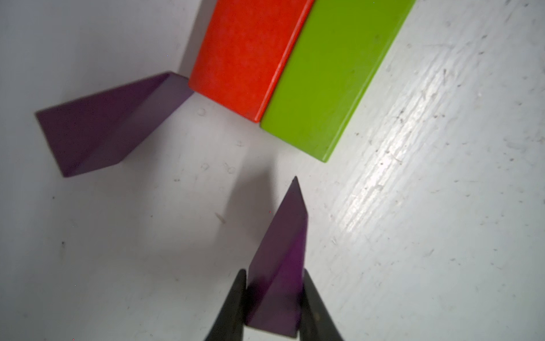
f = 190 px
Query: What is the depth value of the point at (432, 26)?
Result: 8.7cm.
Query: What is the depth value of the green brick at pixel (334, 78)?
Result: 6.7cm.
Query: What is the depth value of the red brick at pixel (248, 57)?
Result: 6.7cm.
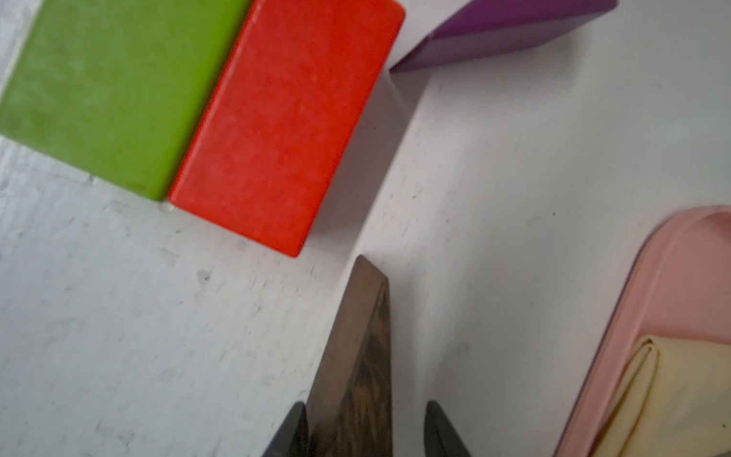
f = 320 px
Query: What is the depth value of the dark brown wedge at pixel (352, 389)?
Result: 8.2cm.
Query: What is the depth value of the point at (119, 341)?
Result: 9.4cm.
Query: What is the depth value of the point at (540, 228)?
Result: 12.9cm.
